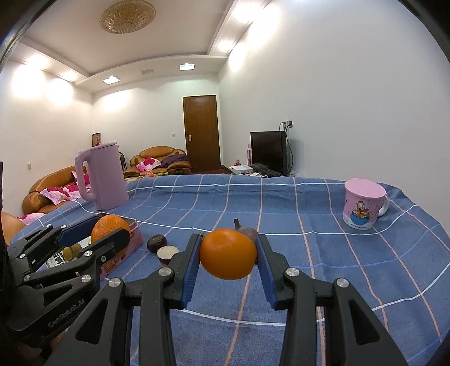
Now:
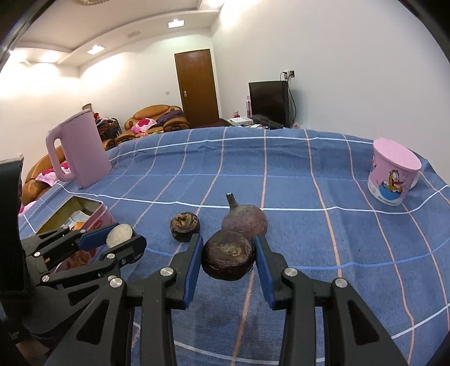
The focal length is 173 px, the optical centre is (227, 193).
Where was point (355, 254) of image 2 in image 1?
[325, 259]
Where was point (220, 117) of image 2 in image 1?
[221, 164]
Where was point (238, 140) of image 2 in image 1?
[241, 185]
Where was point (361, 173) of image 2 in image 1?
[338, 209]
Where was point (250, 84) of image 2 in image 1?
[252, 133]
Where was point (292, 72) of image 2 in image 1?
[290, 122]
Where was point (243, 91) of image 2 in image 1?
[245, 140]
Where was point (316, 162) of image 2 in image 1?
[301, 202]
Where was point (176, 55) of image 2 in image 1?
[184, 98]
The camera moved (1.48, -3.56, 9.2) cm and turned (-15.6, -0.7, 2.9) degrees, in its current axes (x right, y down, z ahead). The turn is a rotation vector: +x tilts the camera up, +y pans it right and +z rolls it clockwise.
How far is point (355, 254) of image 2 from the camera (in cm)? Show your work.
Match in image 1: (325, 259)
Lens distortion: too large to triangulate
Depth by eye ≈ 14.1 cm
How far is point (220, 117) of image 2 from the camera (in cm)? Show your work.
Match in image 1: (221, 164)
Lens distortion: too large to triangulate
Depth by eye ≈ 427.0 cm
